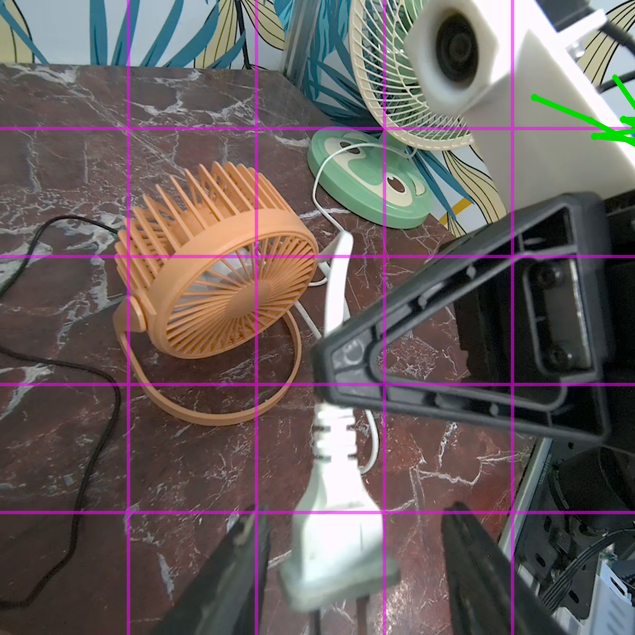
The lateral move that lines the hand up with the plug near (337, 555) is 0.004 m left.
